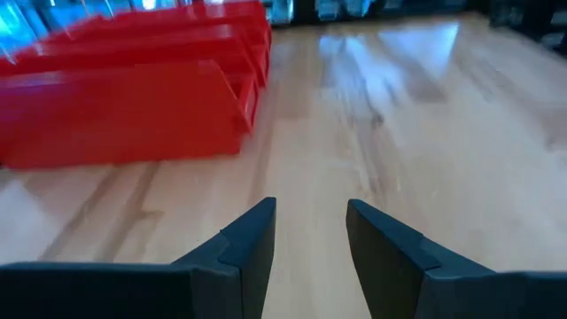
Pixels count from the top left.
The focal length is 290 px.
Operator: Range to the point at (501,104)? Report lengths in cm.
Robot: 33.4 centimetres
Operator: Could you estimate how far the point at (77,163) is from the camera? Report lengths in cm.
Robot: 31.6 centimetres
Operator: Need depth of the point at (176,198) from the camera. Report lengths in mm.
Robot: 268 millimetres
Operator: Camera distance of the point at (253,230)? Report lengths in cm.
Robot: 7.6 centimetres
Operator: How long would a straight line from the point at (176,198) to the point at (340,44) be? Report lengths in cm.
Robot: 42.1 centimetres
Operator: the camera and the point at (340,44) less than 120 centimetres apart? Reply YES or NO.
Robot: YES
